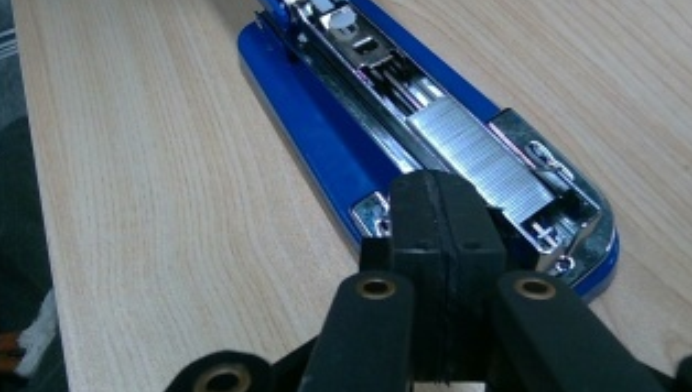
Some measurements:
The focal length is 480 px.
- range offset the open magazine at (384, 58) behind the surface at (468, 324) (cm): 5
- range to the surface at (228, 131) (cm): 16
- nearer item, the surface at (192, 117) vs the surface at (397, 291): surface at (397, 291)
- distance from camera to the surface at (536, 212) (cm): 8
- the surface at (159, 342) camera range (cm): 13
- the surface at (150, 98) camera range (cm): 17
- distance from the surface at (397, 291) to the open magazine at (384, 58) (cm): 7
